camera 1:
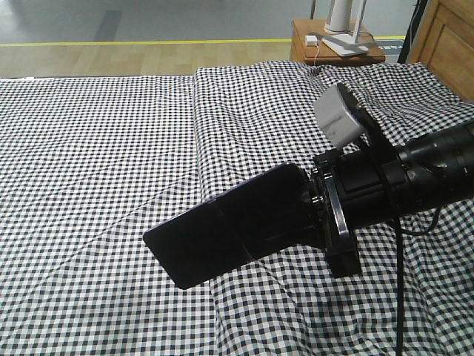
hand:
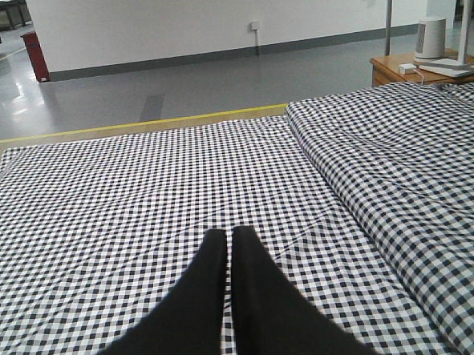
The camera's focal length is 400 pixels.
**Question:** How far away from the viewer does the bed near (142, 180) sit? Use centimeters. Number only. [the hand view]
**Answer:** 114.7

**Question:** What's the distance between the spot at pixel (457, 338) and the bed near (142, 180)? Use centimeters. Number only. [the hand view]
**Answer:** 84.5

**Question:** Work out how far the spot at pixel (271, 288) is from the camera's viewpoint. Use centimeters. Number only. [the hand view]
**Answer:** 8.4

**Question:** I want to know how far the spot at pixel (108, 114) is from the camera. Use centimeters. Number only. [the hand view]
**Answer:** 335.7

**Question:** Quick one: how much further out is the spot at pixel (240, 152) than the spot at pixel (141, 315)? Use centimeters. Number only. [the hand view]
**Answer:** 52.3

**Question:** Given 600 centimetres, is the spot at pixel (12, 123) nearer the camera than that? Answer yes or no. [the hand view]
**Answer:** yes

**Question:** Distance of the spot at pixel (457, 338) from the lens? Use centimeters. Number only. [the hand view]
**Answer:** 56.2

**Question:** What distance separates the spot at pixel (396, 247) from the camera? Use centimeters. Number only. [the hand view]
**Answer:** 71.2

